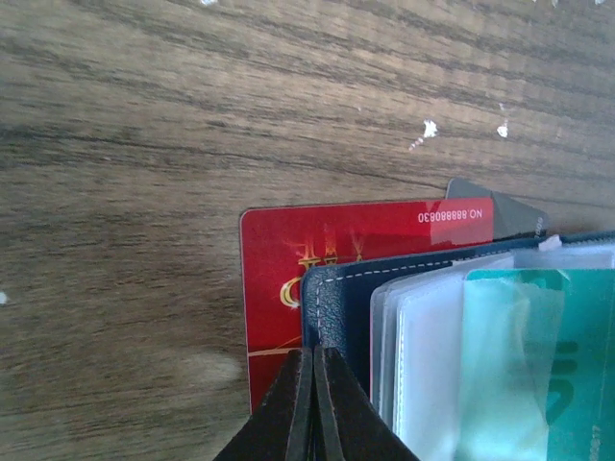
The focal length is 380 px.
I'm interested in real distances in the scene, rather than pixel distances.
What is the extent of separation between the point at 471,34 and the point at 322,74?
56mm

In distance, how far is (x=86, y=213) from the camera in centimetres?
7.4

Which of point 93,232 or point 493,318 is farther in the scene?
point 493,318

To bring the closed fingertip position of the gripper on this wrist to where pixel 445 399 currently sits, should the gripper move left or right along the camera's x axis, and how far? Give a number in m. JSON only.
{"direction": "right", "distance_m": 0.035}

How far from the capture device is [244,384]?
0.303ft

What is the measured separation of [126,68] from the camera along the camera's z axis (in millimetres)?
75

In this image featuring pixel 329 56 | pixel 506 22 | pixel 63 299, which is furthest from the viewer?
pixel 506 22

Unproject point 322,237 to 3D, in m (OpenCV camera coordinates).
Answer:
(0.003, 0.001, 0.097)

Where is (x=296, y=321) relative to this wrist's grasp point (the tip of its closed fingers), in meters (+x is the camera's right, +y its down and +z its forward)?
(-0.004, -0.013, 0.000)

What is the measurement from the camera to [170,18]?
0.078 meters

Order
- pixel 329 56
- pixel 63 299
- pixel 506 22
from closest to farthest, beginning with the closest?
1. pixel 63 299
2. pixel 329 56
3. pixel 506 22

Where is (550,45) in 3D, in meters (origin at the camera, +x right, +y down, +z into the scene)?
(0.086, -0.067, 0.133)

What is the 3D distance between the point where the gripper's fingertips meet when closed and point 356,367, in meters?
0.011

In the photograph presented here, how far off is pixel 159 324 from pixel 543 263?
0.369 ft

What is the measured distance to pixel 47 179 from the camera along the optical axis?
0.071 metres

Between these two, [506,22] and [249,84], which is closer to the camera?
[249,84]

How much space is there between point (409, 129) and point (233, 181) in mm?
54

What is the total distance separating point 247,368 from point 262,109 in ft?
0.205

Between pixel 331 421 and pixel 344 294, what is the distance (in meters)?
0.039

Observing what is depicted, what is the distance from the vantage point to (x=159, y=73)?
78 millimetres

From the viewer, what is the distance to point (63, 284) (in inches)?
2.89

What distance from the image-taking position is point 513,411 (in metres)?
0.104

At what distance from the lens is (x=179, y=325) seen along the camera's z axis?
0.275 ft

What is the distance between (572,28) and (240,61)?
13.0cm

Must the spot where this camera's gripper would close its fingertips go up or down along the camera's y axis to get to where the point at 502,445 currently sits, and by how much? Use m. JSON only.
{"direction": "down", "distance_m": 0.024}

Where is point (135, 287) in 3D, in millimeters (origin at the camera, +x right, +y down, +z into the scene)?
(-37, 11, 79)
